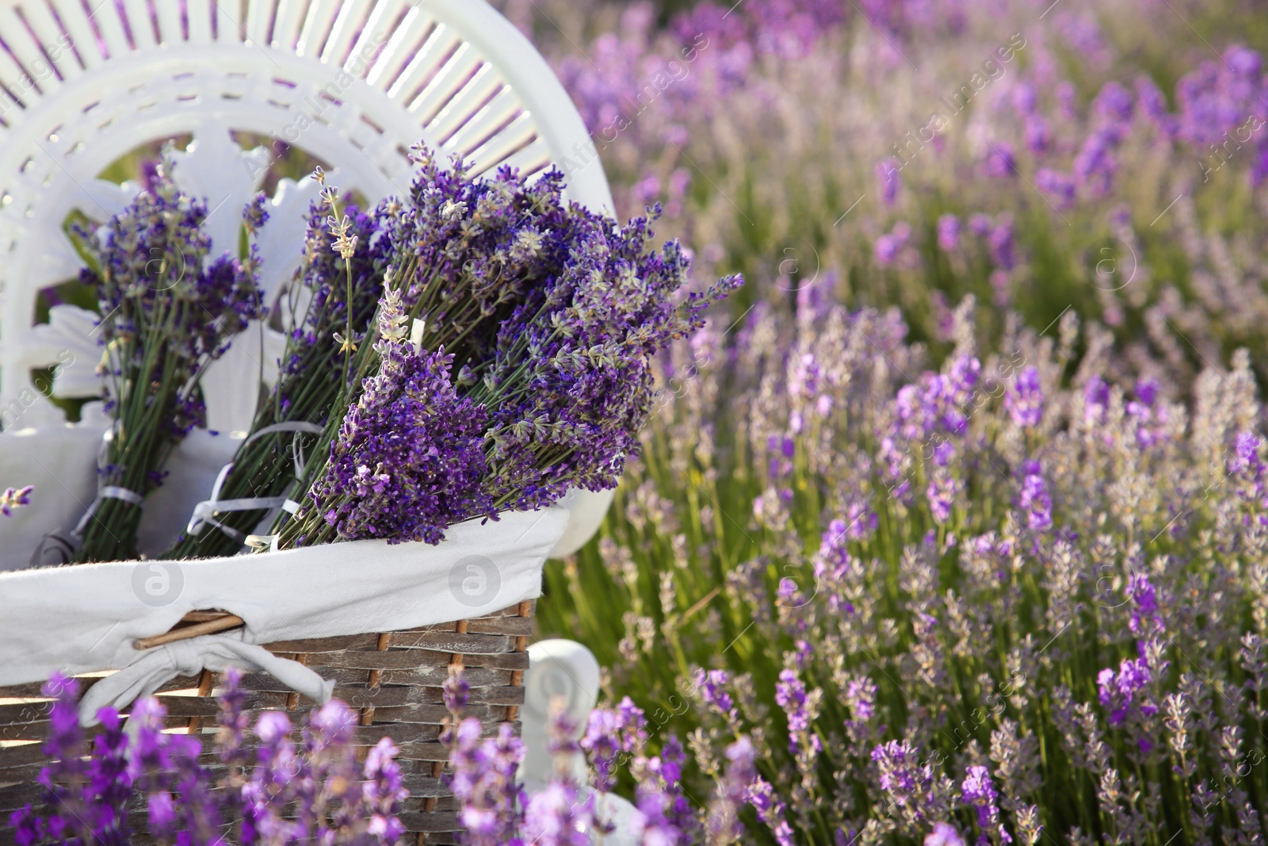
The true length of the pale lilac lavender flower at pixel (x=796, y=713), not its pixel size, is 5.5 centimeters.
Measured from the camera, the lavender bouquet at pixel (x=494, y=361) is 87.7 centimeters away.
